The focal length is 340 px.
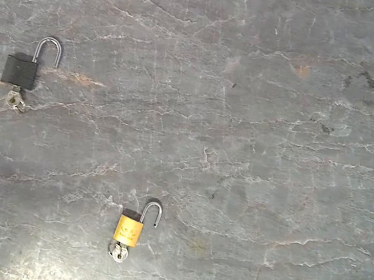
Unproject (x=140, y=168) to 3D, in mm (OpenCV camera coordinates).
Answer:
(-51, 28, 367)

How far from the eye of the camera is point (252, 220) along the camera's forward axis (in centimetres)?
38.7

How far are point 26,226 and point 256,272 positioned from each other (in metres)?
0.244

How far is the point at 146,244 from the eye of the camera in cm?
36.6

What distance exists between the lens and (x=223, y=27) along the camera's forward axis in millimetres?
386

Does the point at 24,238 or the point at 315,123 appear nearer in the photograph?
the point at 24,238

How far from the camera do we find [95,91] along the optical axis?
359 millimetres

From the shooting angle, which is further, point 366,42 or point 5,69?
point 366,42

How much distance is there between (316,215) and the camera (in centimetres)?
40.0

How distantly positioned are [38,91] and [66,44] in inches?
2.24

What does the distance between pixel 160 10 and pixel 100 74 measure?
0.310 ft

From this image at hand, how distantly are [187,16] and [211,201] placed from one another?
0.191 metres

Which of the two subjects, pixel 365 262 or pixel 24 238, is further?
pixel 365 262

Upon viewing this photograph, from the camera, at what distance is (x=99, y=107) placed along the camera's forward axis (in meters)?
0.360

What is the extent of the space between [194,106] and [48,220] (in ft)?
0.630

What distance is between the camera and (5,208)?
13.42 inches

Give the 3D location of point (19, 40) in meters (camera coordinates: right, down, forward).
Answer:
(-0.183, -0.102, 0.345)

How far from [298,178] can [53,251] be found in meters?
0.269

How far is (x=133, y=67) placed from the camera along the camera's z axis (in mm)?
367

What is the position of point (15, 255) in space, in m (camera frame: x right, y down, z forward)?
(-0.179, 0.111, 0.342)

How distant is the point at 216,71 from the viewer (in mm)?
383
